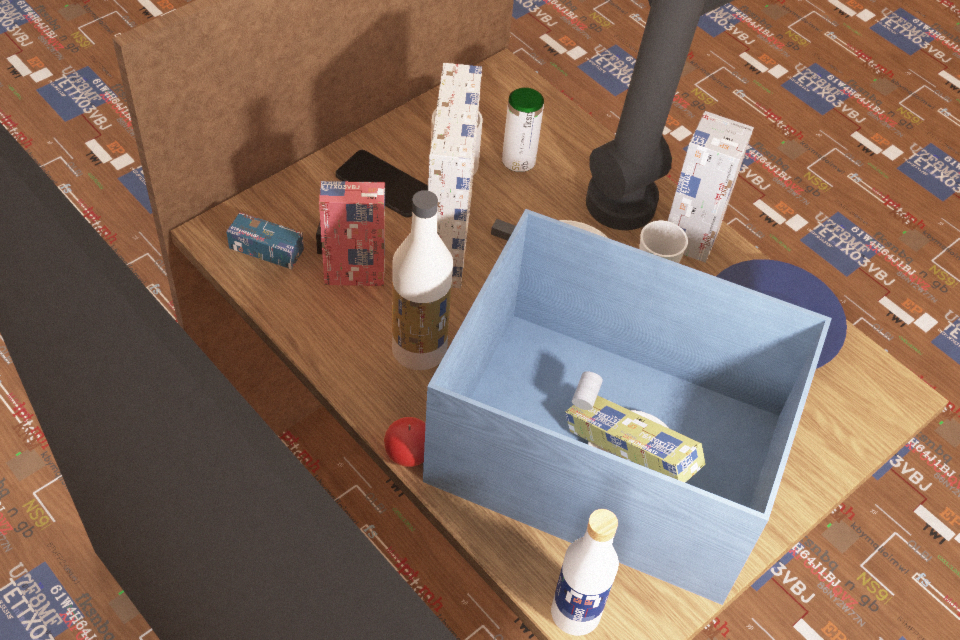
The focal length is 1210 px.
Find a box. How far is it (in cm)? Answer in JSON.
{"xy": [637, 439], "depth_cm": 148.6}
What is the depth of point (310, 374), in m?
1.63
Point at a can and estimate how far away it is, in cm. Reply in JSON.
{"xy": [522, 129], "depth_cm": 180.5}
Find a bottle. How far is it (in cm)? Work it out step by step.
Pixel: (421, 290)
Endpoints: (392, 278), (451, 281)
Apparent size = sqrt((451 - 392)^2 + (281 - 278)^2) = 59 px
Actual size: about 7.4 cm
Distance from the camera = focal length * actual size / apparent size = 1210 * 7.4 / 59 = 151.8 cm
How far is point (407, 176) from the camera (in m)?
1.85
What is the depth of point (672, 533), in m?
1.39
